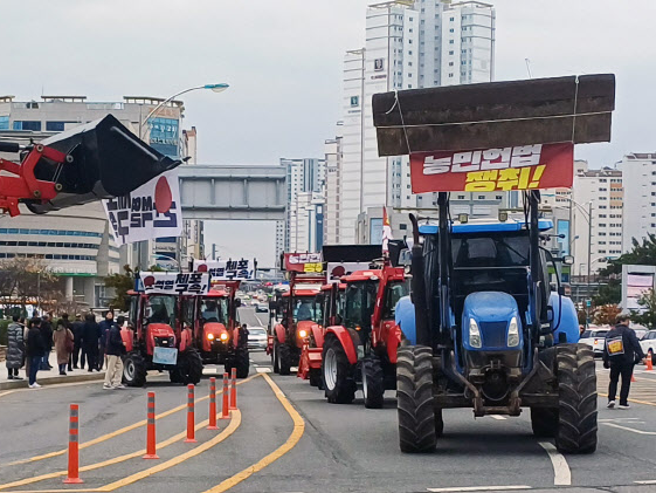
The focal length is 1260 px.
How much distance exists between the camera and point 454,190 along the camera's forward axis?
13.7 meters

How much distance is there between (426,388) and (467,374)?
52 centimetres

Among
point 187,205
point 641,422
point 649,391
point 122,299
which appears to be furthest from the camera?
point 122,299

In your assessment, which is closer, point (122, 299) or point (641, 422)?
point (641, 422)

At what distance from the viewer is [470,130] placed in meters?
13.9

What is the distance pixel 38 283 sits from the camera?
72.7 meters

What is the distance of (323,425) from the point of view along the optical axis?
18359mm

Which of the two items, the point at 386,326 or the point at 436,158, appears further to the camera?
the point at 386,326

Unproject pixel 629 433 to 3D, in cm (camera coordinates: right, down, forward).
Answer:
(401, 249, 1677)

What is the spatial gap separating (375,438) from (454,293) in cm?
246

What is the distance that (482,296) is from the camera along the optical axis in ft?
46.8

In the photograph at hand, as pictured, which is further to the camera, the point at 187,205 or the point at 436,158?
the point at 187,205

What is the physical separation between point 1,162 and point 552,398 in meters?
7.65

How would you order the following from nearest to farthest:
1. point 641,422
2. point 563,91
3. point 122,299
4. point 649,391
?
point 563,91 < point 641,422 < point 649,391 < point 122,299

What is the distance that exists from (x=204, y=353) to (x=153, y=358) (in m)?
3.40

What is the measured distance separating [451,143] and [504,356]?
7.96 ft

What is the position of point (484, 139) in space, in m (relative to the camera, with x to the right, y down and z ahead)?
(1.73, -1.17, 13.91)

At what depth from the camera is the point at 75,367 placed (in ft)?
129

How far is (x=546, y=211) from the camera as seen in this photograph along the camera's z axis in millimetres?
15165

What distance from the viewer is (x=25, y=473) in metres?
12.9

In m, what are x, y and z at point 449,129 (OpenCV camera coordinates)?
(1.35, -1.29, 13.95)

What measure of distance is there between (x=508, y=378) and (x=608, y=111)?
3144 mm

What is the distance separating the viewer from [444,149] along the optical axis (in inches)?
548
